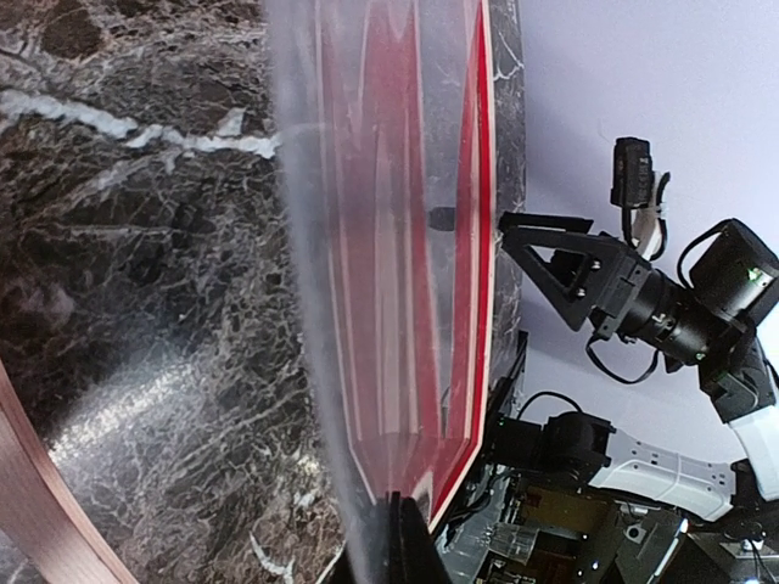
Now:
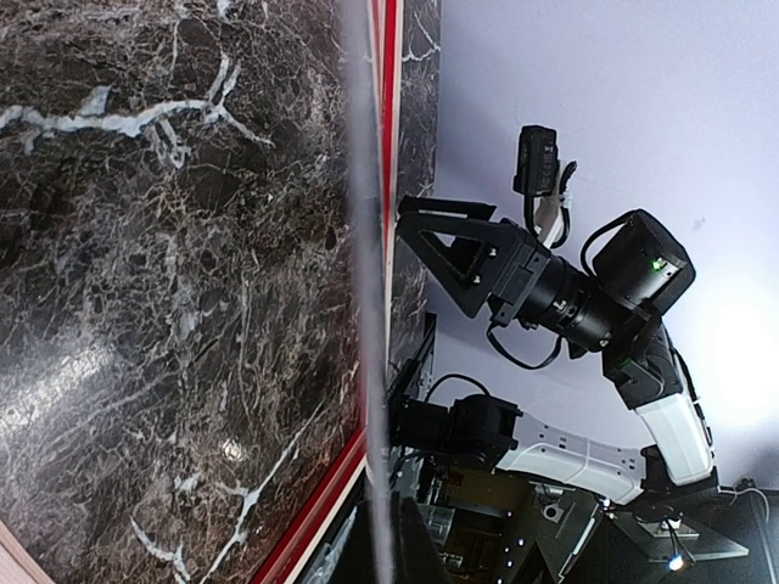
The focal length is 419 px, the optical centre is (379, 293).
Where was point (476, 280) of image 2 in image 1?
[580, 293]
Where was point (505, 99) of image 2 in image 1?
[589, 113]
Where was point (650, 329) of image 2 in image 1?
[746, 340]
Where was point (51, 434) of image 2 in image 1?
[184, 451]
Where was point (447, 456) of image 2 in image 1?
[540, 474]
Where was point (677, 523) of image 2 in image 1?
[759, 544]
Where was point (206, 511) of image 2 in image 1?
[319, 526]
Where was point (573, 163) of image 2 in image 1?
[667, 174]
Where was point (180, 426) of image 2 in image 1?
[304, 443]
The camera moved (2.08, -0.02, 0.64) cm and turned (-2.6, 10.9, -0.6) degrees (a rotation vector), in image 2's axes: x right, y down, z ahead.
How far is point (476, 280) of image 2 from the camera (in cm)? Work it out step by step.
In image 1: (580, 293)
Lens distortion: too large to triangulate
Estimated depth ≈ 27.0 cm
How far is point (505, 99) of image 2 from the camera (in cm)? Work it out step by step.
In image 1: (589, 113)
Lens distortion: too large to triangulate
Estimated depth ≈ 50.8 cm
